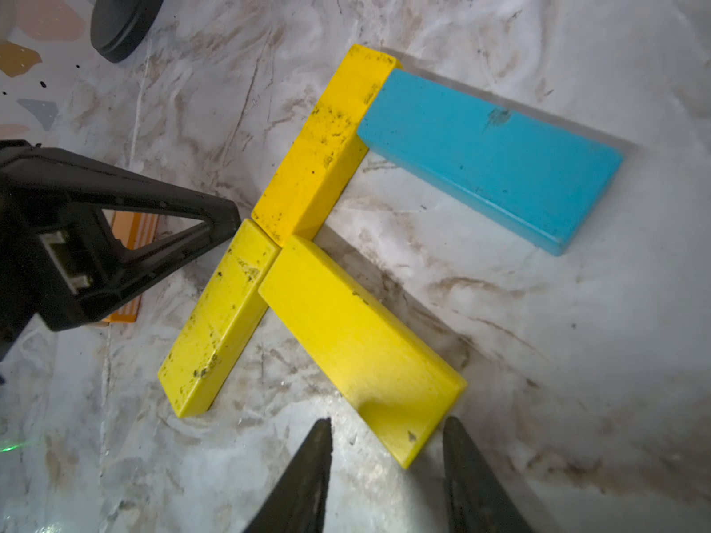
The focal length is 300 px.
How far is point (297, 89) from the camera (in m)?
0.170
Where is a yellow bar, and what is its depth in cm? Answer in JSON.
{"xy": [389, 374], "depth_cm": 9.7}
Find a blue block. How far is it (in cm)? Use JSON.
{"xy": [525, 171], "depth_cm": 9.1}
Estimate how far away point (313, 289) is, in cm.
11.8
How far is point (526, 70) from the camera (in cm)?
11.3
